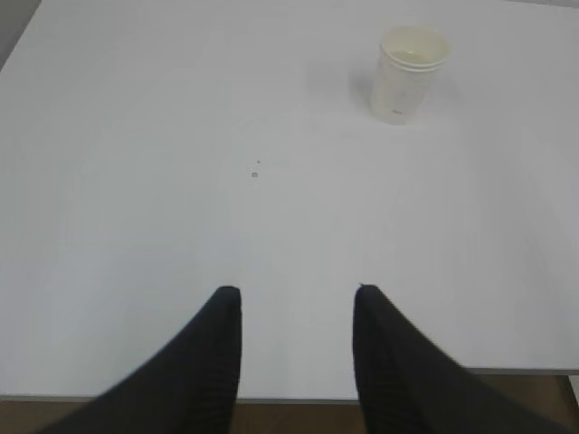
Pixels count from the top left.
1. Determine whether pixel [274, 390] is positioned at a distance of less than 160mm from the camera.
no
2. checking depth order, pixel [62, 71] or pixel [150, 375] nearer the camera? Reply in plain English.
Pixel [150, 375] is closest.
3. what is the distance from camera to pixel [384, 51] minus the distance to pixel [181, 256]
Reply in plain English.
My estimate is 63mm.
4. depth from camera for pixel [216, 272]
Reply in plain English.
Looks like 386mm.
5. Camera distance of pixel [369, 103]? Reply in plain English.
It's 533mm away.
